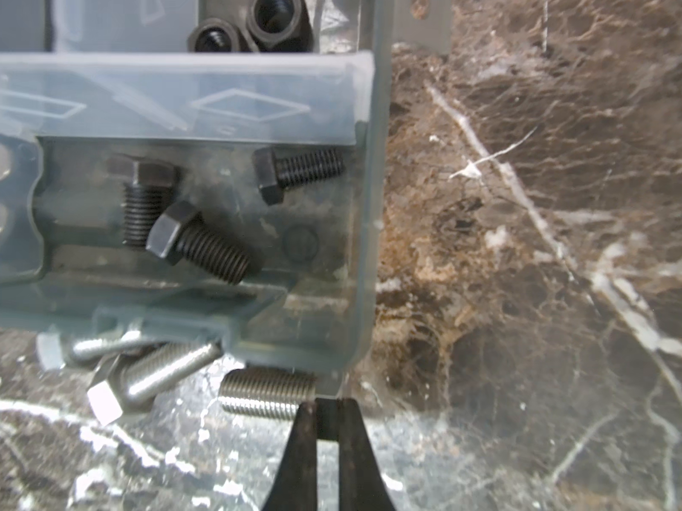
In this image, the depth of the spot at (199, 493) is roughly 132 millimeters.
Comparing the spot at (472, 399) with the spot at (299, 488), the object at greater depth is the spot at (472, 399).
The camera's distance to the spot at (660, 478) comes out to 116 millimeters.
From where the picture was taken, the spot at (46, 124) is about 108 millimeters away.
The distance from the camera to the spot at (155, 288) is 125 millimeters.
